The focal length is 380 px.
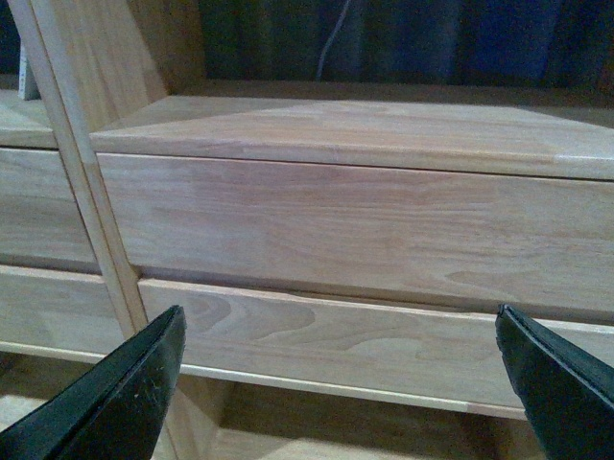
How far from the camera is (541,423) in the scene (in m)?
0.084

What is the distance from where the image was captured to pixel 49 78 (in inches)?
13.09

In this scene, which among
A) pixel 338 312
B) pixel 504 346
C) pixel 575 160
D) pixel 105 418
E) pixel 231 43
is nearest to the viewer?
pixel 105 418

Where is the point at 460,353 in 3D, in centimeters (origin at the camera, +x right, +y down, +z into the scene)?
(17.4, 13.4, 43.0)

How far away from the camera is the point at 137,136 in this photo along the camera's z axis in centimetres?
35.2

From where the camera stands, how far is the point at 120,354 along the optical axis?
0.078 meters

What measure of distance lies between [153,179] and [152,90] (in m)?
0.155

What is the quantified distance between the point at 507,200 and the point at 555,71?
417 millimetres

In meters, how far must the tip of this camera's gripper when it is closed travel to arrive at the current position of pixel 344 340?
0.365

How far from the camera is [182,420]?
26.05 inches

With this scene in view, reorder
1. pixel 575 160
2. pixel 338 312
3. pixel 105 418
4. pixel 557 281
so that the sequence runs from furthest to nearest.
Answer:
pixel 338 312 → pixel 557 281 → pixel 575 160 → pixel 105 418

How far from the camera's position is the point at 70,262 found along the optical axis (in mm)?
461

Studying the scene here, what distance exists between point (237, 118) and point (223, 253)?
143 millimetres

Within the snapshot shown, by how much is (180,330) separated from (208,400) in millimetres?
770

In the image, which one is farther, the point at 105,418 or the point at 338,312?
the point at 338,312

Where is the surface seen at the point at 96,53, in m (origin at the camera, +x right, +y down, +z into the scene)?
(-0.199, -0.172, 0.357)

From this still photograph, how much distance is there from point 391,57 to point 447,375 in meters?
0.490

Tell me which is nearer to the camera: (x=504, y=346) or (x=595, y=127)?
(x=504, y=346)

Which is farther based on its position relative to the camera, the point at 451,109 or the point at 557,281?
the point at 451,109

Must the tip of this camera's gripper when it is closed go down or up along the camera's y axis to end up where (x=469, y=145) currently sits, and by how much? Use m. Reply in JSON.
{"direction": "up", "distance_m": 0.098}

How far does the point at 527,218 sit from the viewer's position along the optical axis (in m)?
0.327

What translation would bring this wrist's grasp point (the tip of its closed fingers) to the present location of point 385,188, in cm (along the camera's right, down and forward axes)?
(6.0, -6.3, 23.2)

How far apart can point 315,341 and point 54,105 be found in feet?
1.190

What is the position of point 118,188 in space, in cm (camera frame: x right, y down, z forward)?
(-19.0, -4.7, 38.2)

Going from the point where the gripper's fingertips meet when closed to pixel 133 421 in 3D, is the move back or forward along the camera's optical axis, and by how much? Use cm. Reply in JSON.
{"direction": "back", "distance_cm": 2.5}

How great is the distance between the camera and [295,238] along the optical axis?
378mm

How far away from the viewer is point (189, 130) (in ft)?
1.192
